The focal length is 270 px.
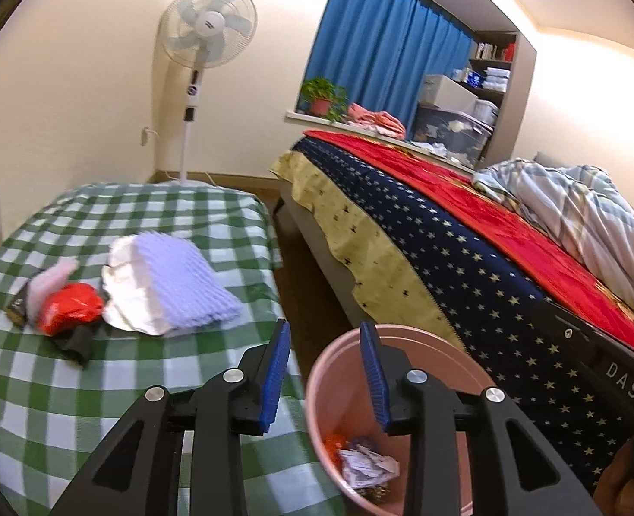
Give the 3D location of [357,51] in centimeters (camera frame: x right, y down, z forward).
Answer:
(32.5, -175.7, 174.4)

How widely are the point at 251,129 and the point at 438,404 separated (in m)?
1.550

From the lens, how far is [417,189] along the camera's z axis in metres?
0.449

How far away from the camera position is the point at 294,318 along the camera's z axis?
0.768 m

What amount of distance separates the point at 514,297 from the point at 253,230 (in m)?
0.374

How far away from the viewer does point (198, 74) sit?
92.1cm

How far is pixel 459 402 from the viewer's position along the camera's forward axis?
2.53 inches

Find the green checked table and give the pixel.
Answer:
[110, 410]

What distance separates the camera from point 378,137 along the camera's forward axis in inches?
62.63

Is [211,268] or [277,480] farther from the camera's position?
[211,268]

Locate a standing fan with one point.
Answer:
(205, 43)

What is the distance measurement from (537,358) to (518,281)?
97 millimetres

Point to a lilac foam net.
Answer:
(188, 280)

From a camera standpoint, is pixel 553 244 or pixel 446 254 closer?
pixel 446 254

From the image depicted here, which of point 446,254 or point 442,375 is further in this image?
point 446,254

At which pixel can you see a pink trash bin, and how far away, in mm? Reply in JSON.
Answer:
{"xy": [417, 336], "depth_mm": 318}

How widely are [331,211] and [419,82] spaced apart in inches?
86.97

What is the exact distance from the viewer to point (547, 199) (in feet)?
1.744

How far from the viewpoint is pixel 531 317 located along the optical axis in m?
0.224

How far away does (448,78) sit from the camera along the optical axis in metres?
1.754

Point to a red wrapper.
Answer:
[69,308]

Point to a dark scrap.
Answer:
[78, 343]

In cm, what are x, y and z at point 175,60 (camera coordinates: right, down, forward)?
(-64.0, -87.5, 81.5)
